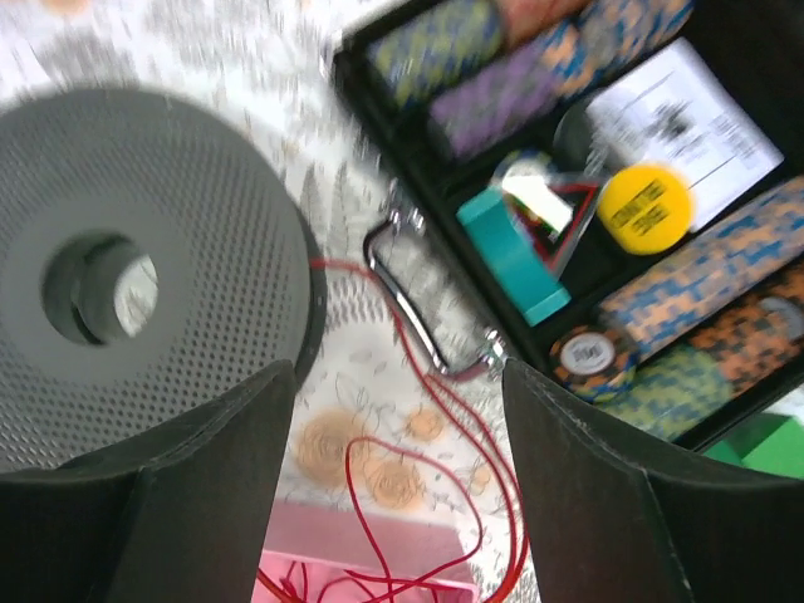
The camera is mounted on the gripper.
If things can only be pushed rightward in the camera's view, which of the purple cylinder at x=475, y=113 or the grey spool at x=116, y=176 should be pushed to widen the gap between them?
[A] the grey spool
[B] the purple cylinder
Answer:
[B]
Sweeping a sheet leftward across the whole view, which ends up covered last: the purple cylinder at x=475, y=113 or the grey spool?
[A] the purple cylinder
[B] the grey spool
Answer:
[B]
